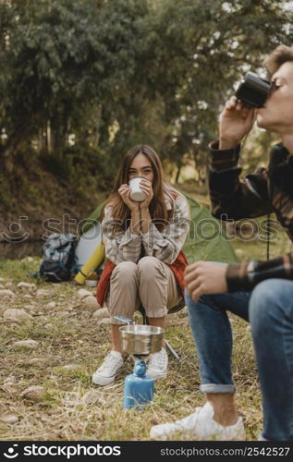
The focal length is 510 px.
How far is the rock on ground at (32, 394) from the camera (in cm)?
217.2
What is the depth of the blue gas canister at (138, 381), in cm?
203.5
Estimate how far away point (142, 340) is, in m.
2.02
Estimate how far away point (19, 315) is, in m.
3.58
